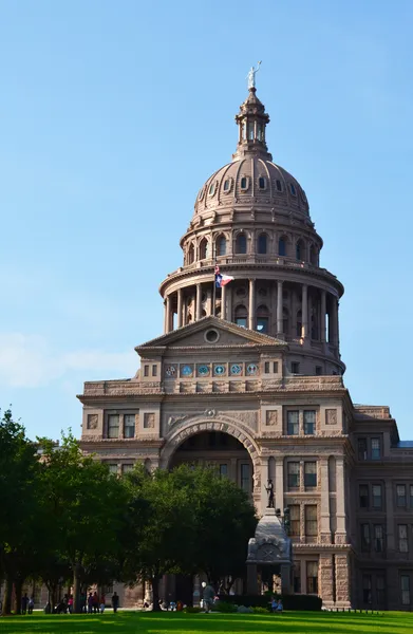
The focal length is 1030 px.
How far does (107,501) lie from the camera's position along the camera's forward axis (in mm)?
70312

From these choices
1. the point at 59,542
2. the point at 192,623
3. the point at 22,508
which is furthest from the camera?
the point at 59,542

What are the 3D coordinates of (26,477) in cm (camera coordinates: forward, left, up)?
(5941, 1040, -927)

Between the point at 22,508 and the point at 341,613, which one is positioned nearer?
the point at 22,508

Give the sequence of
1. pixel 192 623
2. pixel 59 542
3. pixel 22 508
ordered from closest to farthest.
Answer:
1. pixel 192 623
2. pixel 22 508
3. pixel 59 542

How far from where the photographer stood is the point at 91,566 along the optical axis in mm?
74812

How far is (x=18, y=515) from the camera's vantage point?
5491 centimetres

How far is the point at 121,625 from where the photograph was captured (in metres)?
45.6

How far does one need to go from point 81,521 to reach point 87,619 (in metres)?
15.2

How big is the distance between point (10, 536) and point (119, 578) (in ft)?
71.9

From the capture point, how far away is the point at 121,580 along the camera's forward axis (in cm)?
7844

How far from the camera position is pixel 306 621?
51.8 metres

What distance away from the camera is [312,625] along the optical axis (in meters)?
48.0

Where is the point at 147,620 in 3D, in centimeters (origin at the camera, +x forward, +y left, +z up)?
(5000, 288, -1480)

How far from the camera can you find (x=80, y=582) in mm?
75250

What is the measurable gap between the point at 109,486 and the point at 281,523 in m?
12.3

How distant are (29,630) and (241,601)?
28.4m

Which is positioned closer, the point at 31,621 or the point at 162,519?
the point at 31,621

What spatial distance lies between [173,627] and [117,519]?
29.4 m

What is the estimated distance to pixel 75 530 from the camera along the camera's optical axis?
67.4 metres

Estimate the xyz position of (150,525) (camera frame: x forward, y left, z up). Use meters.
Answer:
(75.50, 4.12, -15.36)

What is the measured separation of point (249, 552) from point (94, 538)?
10.3 meters

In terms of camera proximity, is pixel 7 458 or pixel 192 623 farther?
pixel 7 458
